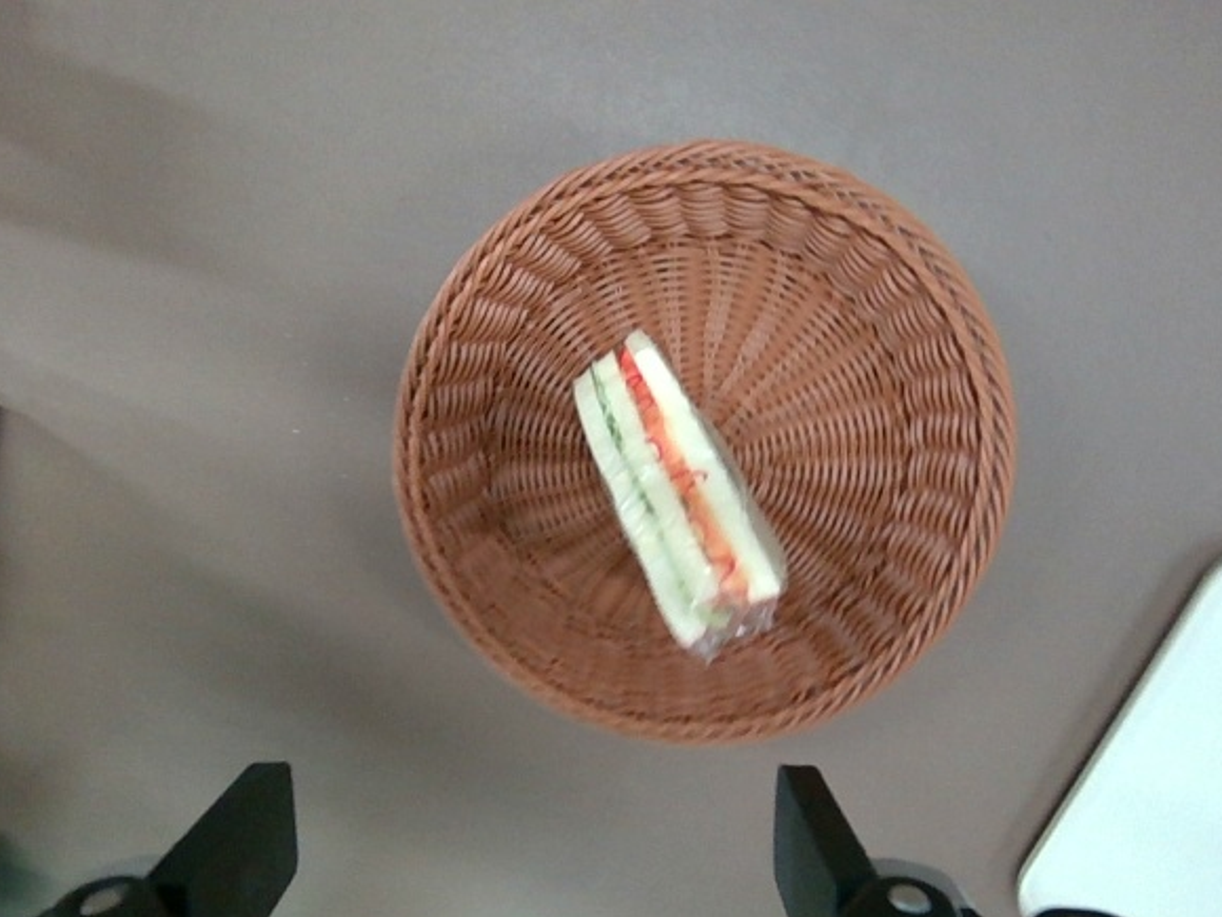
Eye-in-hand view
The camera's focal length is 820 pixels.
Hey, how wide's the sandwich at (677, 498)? 5cm
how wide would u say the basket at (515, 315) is 29cm
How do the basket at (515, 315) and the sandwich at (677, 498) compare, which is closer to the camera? the sandwich
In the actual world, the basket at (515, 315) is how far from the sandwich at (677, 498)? 13cm
